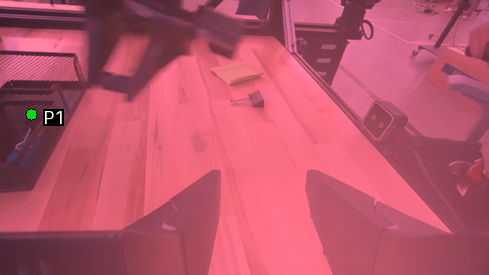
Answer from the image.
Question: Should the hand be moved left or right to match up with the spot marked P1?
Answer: left

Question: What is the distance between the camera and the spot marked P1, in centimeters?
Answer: 29.5 cm

